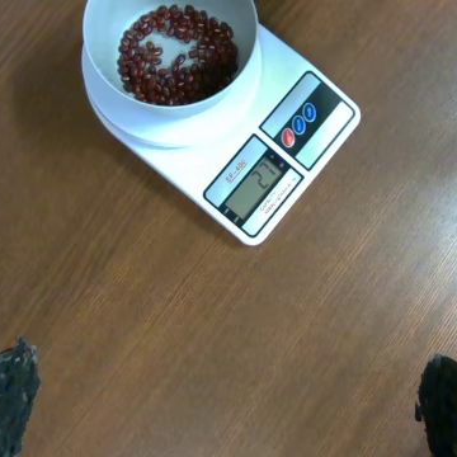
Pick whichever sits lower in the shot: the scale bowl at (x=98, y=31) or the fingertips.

The fingertips

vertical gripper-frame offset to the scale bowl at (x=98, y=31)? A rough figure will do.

71 millimeters up

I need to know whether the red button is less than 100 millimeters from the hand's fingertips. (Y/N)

N

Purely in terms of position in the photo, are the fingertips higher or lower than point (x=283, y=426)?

Higher

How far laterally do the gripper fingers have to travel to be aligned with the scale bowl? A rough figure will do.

98 millimeters to the left

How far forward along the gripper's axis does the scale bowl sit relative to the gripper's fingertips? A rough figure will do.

About 253 millimeters

